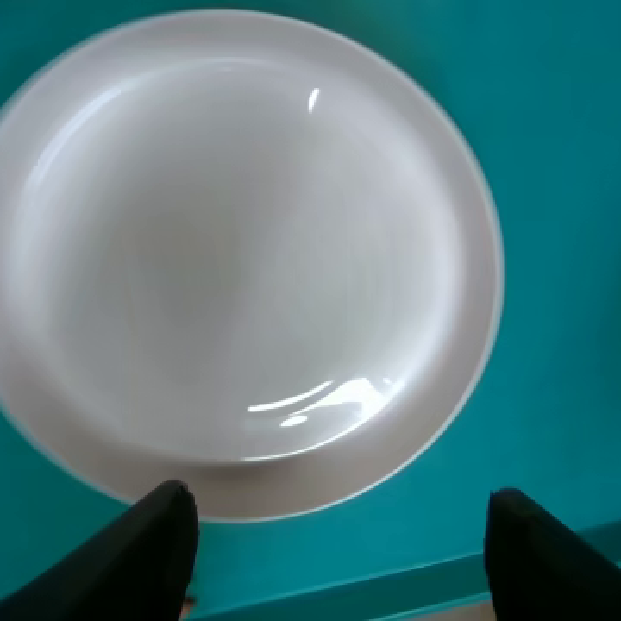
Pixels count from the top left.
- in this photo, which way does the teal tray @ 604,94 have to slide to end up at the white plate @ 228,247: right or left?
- left
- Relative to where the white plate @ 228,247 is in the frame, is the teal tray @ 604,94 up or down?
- up
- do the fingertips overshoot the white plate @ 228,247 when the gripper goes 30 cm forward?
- yes
